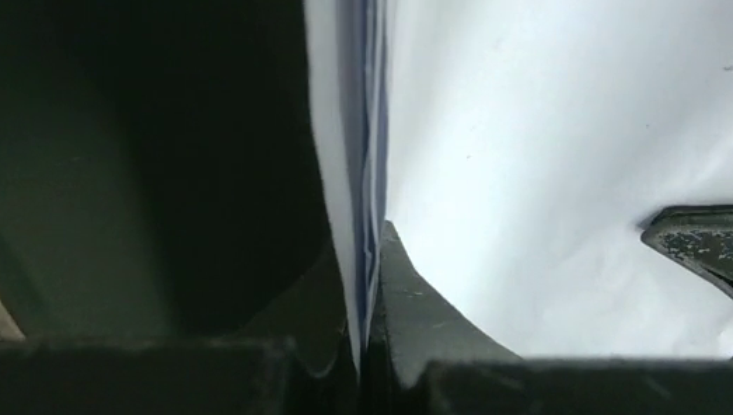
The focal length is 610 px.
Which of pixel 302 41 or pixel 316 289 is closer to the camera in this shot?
pixel 316 289

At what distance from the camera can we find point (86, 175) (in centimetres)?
18.6

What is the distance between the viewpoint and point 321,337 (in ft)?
0.26

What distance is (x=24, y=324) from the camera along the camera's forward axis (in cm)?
19.5

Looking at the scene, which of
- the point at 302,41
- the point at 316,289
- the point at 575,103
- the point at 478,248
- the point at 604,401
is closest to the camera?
the point at 604,401

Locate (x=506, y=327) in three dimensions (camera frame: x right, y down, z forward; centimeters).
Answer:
(4.7, 4.0, 20.9)

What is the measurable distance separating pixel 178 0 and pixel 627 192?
14.7cm

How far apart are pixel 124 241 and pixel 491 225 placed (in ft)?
0.40

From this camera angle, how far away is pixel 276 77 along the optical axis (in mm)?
211

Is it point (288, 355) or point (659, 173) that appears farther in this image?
point (659, 173)

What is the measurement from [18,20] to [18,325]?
9.6 cm

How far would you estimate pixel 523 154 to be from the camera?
6.68 inches

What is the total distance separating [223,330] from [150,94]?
0.10m

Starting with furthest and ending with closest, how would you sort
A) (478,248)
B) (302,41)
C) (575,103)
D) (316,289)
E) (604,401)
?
1. (302,41)
2. (478,248)
3. (575,103)
4. (316,289)
5. (604,401)

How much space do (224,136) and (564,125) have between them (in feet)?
0.37

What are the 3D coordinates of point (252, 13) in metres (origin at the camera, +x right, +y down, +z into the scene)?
(-0.038, -0.064, 0.196)

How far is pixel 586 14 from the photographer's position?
149 millimetres

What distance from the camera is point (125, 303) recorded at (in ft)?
0.70

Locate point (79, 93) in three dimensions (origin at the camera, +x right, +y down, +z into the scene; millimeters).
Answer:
(-84, -34, 174)

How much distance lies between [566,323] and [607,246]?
0.04 m

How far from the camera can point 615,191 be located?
0.589 ft

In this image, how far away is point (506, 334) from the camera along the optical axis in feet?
0.69

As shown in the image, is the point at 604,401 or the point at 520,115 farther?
the point at 520,115
